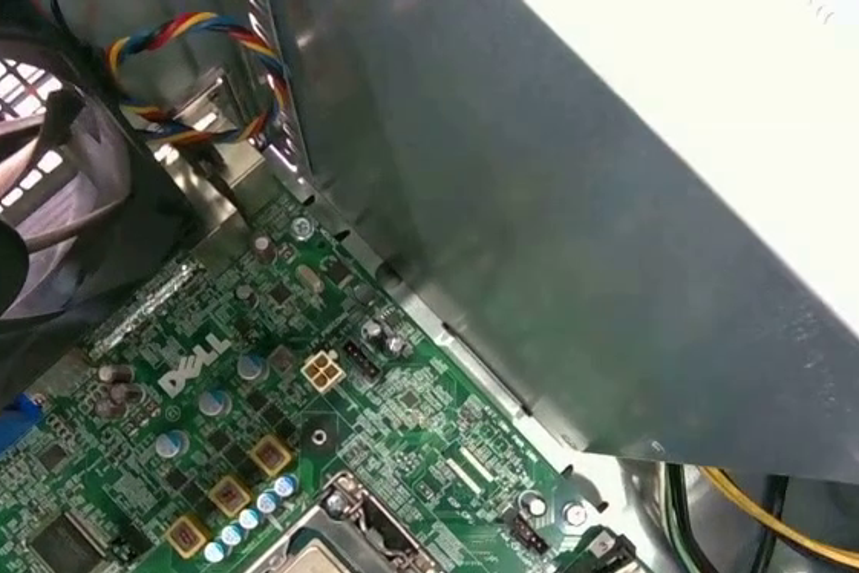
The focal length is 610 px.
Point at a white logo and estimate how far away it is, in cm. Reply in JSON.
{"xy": [173, 382], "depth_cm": 20.2}
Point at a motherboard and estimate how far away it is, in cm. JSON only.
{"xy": [256, 458], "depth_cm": 19.3}
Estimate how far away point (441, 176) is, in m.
0.122
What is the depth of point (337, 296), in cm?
20.7
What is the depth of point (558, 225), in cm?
9.9
